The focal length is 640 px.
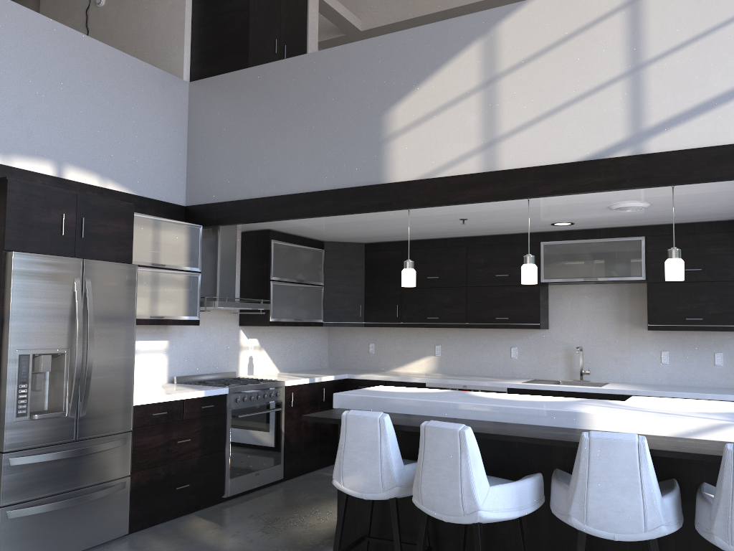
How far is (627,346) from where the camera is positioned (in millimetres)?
5851

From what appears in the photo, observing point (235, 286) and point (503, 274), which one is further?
point (503, 274)

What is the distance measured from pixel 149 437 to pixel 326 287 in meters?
2.86

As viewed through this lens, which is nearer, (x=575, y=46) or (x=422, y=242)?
(x=575, y=46)

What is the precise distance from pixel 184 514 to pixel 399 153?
3.02 m

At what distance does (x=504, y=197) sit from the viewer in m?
4.08

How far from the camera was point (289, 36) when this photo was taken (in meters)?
5.83

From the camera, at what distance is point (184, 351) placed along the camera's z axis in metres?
5.48

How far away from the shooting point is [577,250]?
19.0 feet

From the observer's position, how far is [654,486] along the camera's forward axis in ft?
8.58

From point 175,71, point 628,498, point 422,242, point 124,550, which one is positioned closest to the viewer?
point 628,498

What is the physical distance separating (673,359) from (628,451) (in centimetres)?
345

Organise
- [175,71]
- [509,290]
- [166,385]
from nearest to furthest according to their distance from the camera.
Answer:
[166,385]
[175,71]
[509,290]

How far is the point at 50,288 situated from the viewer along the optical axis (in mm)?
3658

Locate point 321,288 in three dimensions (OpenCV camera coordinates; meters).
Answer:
(-0.48, 0.04, 6.71)

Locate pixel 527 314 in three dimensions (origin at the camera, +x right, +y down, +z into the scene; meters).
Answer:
(1.51, 0.28, 5.99)

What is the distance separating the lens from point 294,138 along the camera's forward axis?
4974 millimetres

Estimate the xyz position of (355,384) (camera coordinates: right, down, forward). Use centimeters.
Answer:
(-11, 101, 647)

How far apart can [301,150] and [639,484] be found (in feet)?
11.1

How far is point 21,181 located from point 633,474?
11.5 feet

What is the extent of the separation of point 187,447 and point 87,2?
15.0 ft

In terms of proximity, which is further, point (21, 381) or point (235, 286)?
point (235, 286)

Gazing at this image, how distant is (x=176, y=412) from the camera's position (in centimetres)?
451
